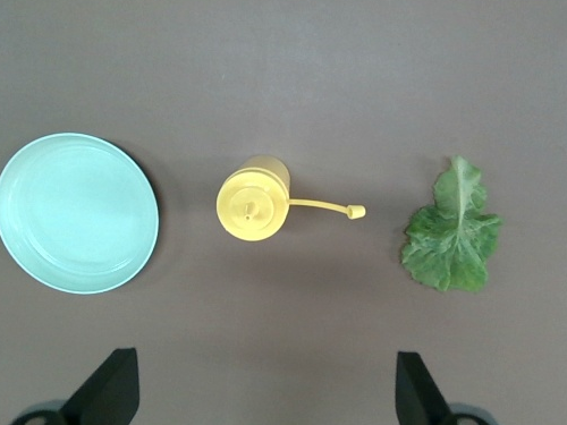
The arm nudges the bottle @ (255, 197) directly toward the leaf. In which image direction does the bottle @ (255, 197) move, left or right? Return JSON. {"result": "right"}
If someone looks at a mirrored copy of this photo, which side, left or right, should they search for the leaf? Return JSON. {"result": "left"}
